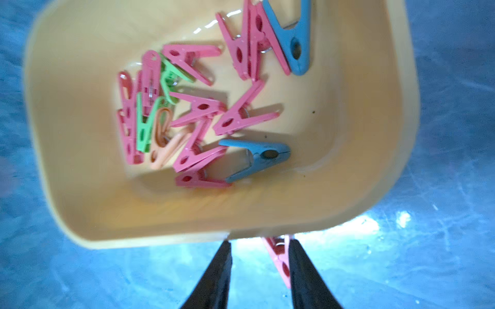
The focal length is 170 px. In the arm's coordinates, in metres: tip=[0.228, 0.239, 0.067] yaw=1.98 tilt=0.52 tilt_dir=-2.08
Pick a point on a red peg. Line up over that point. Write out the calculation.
Red peg: at (279, 258)
Where the gripper would land: (275, 211)
Offset right in the image ≈ 0.005 m
Offset up in the image ≈ -0.031 m
Image right, in the arm's axes = (cos(yaw), sin(yaw)) = (cos(1.98), sin(1.98)) = (-0.398, 0.917)
Image up, in the arm's axes = (-sin(yaw), cos(yaw)) = (-0.917, -0.398)
Move = offset right · image right + offset up · image up = 0.005 · (-0.398, 0.917) + (-0.031) · (-0.917, -0.398) = (0.026, 0.017) m
New position = tip + move = (0.228, 0.239) + (0.026, 0.017) = (0.254, 0.256) m
Length of the move = √(0.026² + 0.017²) = 0.031 m
Lined up before the move (within 0.02 m)? 0.031 ≥ 0.02, so no
